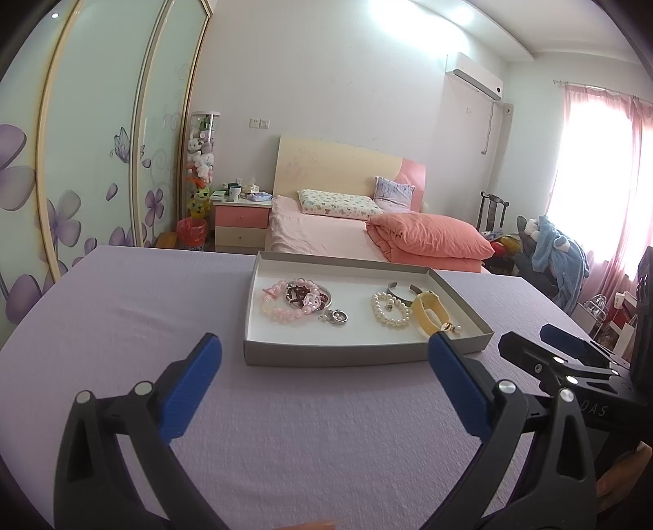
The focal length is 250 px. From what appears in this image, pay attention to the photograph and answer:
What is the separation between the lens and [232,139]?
1871 millimetres

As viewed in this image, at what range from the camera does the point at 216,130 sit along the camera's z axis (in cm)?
179.7

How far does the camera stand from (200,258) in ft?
1.32

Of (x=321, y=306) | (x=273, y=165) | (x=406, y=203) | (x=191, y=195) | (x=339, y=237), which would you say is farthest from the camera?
(x=406, y=203)

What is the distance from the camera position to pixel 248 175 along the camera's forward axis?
2047mm

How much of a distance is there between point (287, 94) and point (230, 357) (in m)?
2.24

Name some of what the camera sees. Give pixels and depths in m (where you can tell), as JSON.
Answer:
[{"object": "white pearl bracelet", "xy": [390, 312]}, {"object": "yellow watch", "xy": [429, 314]}, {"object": "lilac tablecloth", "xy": [123, 326], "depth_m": 0.222}, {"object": "shallow grey tray", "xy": [347, 355], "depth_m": 0.240}, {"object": "pink bead bracelet", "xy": [282, 312]}, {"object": "silver cuff", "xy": [402, 290], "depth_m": 0.422}]

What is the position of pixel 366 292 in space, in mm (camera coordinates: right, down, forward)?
(65, 43, 397)

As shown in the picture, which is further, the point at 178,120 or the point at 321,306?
the point at 178,120

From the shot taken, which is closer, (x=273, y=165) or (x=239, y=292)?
(x=239, y=292)

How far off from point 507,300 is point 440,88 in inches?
103.05

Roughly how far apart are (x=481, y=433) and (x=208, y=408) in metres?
0.20

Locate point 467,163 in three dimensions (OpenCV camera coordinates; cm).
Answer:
(167.9, -121.0, 244.4)

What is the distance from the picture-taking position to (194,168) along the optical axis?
1.73m

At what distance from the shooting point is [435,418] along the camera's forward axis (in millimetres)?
198

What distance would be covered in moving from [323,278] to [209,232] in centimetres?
186.2

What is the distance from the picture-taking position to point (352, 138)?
2.10 meters

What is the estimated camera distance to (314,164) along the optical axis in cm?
207.2
